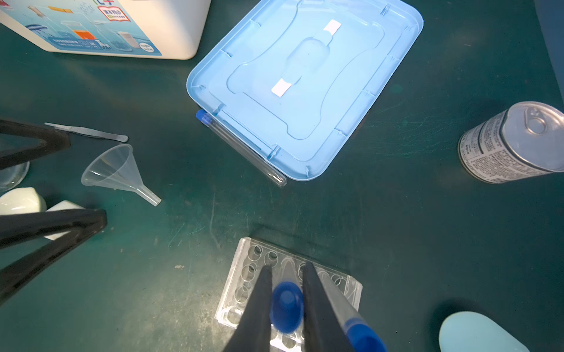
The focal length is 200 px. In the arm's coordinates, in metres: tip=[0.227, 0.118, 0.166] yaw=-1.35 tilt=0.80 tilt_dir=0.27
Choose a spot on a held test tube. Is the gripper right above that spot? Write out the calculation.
Held test tube: at (286, 306)
Spot straight below the gripper: (281, 273)
Error right in the picture ~ 0.003 m
Error up in the picture ~ -0.008 m
Picture right, in the arm's axes = (cos(yaw), sin(yaw)) = (cos(-1.35), sin(-1.35)) = (0.219, -0.976)
Picture up, in the arm's axes = (-sin(yaw), cos(yaw)) = (0.976, 0.219)
Move = error right * picture right + error up * picture up = 0.003 * (0.219, -0.976) + (-0.008) * (0.976, 0.219) = (-0.007, -0.005) m
Target = tip + move = (0.227, 0.118) + (-0.007, -0.005) = (0.220, 0.113) m
Length of the move = sqrt((-0.007)**2 + (-0.005)**2) = 0.009 m
Lined up (within 0.02 m)? 0.009 < 0.02, so yes
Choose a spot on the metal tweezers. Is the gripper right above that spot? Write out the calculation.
Metal tweezers: at (88, 132)
Spot straight below the gripper: (281, 273)
Error right in the picture ~ -0.293 m
Error up in the picture ~ 0.151 m
Picture right, in the arm's axes = (cos(yaw), sin(yaw)) = (cos(-1.35), sin(-1.35)) = (0.219, -0.976)
Picture up, in the arm's axes = (-sin(yaw), cos(yaw)) = (0.976, 0.219)
Move = error right * picture right + error up * picture up = -0.293 * (0.219, -0.976) + 0.151 * (0.976, 0.219) = (0.083, 0.319) m
Target = tip + move = (0.227, 0.118) + (0.083, 0.319) = (0.310, 0.437) m
Length of the move = sqrt(0.083**2 + 0.319**2) = 0.330 m
Lined up (within 0.02 m)? 0.330 >= 0.02, so no
